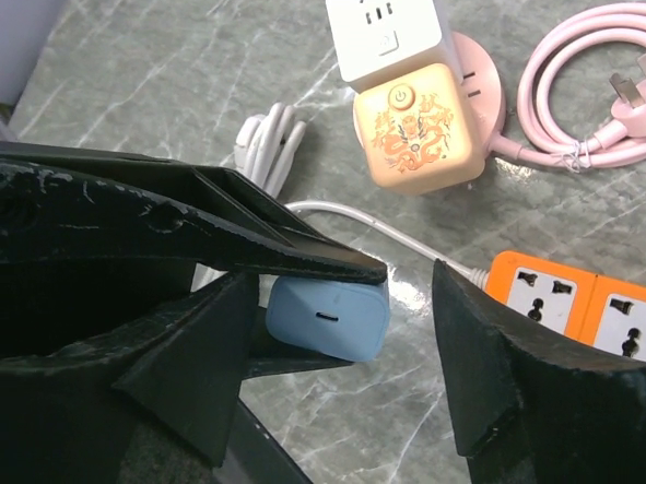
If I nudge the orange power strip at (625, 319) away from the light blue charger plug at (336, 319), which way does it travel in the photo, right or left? Right
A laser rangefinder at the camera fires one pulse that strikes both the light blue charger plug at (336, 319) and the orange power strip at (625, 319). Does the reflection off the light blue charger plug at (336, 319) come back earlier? Yes
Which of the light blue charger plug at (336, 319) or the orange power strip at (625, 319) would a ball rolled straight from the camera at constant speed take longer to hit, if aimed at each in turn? The orange power strip
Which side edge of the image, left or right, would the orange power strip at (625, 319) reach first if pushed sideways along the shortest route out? Right
